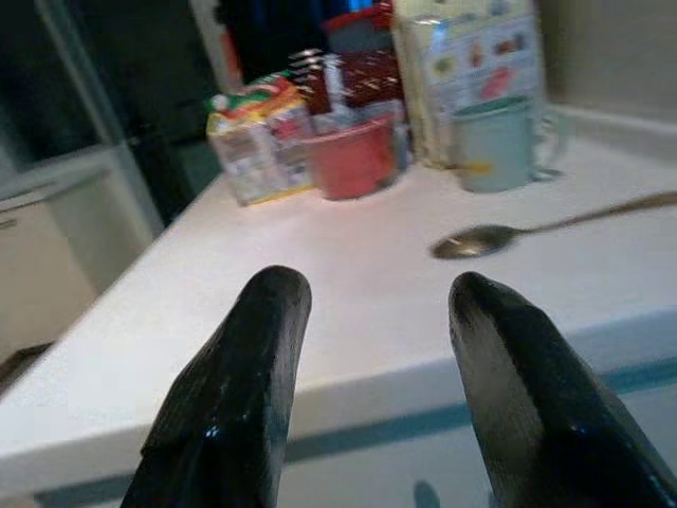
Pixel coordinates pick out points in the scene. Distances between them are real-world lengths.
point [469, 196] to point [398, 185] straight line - 12.0 centimeters
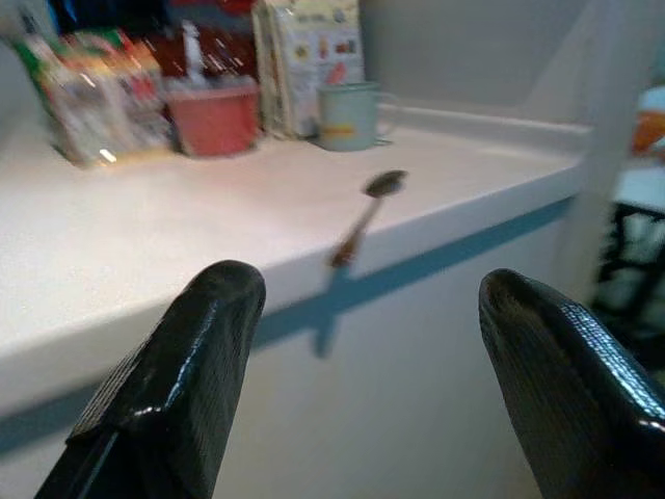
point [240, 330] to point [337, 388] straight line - 31.6 centimeters
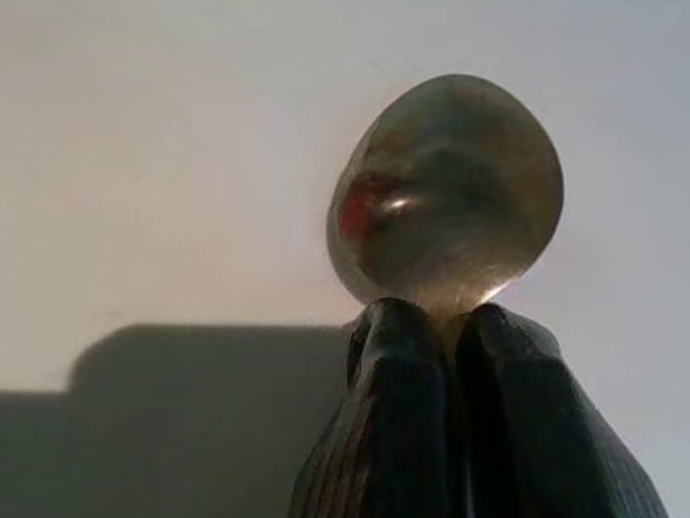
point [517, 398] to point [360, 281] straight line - 6.4 centimeters
